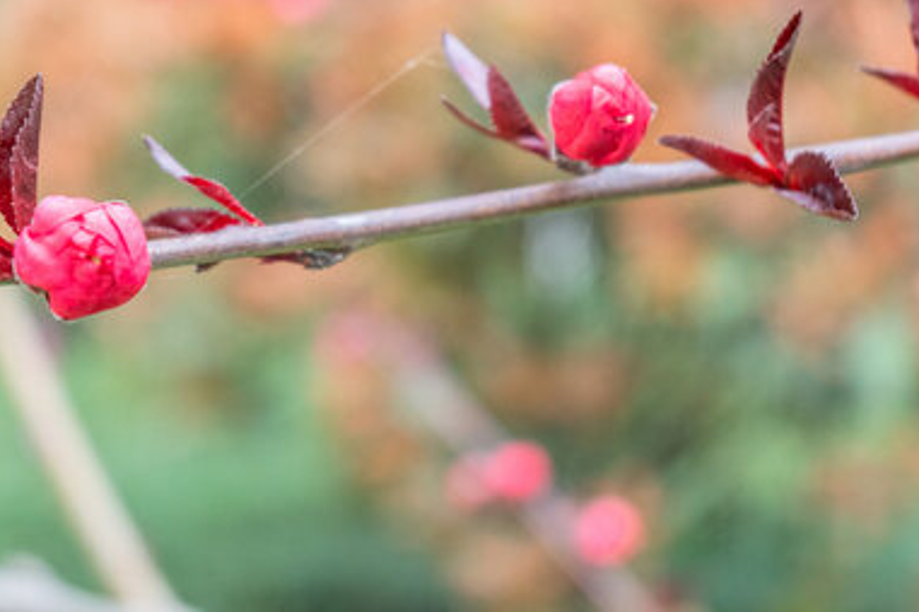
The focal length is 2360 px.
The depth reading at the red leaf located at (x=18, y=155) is 26 cm.
